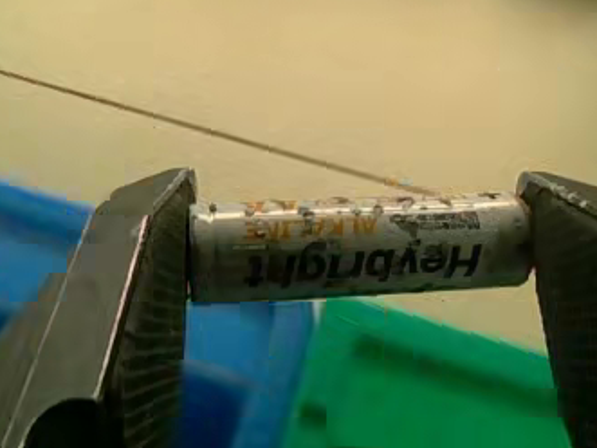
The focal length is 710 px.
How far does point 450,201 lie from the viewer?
100 mm

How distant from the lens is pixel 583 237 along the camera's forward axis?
0.085 m

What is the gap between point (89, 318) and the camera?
6.6cm

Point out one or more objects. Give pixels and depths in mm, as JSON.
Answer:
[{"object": "battery", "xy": [359, 246], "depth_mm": 97}]

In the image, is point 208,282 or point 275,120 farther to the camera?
point 275,120

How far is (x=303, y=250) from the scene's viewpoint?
0.096 metres

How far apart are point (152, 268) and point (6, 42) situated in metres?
0.280

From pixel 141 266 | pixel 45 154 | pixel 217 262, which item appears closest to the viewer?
pixel 141 266

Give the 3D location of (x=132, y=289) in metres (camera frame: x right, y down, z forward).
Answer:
(-0.016, 0.006, 0.069)

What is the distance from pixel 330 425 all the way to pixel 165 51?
0.694ft

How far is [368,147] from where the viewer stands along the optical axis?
0.970 feet

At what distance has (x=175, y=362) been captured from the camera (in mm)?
83

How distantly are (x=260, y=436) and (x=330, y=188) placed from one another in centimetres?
13.3

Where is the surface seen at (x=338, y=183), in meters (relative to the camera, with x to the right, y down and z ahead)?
(0.016, -0.016, 0.284)

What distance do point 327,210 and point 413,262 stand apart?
0.045ft

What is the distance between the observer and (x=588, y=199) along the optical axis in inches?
3.47

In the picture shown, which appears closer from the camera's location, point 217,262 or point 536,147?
point 217,262

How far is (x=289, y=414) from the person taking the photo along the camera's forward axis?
16.2cm
